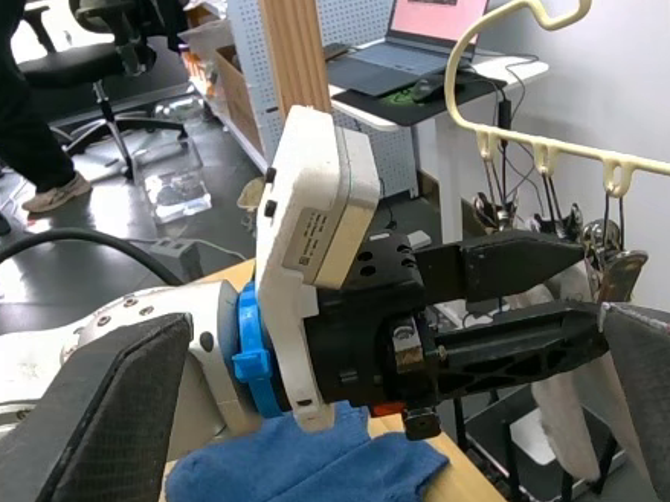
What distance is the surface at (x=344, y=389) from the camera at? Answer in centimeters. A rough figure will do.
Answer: About 21 centimeters.
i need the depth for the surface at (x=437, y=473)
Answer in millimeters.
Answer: It's 403 millimeters away.
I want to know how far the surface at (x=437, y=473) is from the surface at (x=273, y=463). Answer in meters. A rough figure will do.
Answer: Around 0.12 meters, point to point.
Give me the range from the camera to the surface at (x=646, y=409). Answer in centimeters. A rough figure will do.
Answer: The depth is 9 centimeters.
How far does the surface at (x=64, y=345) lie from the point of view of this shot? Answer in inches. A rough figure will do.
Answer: I'd say 9 inches.
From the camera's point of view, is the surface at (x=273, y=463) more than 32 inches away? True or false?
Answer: False.
